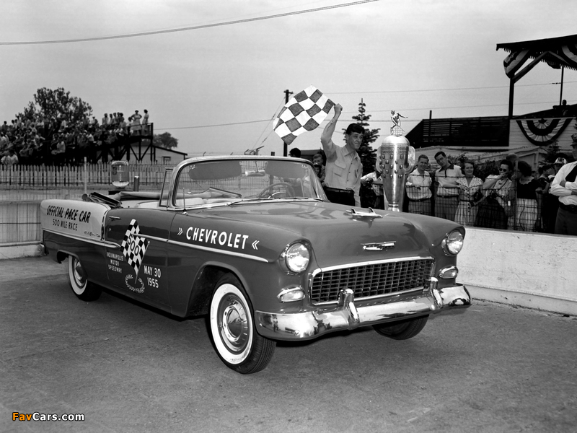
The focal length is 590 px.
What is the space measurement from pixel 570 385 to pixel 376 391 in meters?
1.24

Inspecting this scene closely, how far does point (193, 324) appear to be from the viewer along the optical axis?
518 centimetres

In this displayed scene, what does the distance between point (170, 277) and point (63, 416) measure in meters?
1.42

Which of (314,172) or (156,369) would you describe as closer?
(156,369)

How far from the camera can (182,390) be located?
3.60 meters

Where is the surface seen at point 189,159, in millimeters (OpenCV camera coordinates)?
(-818, -467, 4867)

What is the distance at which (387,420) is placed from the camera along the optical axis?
3166 mm

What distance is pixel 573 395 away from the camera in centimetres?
355

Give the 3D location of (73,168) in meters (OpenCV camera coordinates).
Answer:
(-8.04, -1.79, 22.05)

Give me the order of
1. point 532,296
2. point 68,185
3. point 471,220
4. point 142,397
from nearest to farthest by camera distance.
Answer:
point 142,397 < point 532,296 < point 471,220 < point 68,185

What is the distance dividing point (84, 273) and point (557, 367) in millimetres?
4298

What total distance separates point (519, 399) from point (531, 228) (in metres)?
4.18

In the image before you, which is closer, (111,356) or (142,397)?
(142,397)

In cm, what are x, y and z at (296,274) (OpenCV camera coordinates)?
(5, 35, 358)

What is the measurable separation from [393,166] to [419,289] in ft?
7.80

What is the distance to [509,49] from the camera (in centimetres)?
1872

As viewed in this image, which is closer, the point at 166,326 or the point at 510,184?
the point at 166,326

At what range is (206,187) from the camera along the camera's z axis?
481 centimetres

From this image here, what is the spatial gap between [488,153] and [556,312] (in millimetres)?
14636

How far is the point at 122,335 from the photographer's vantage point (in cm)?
483

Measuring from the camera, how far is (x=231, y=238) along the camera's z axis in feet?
12.7

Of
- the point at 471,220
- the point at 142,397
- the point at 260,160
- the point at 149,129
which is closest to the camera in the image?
the point at 142,397

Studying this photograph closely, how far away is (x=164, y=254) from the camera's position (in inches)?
178
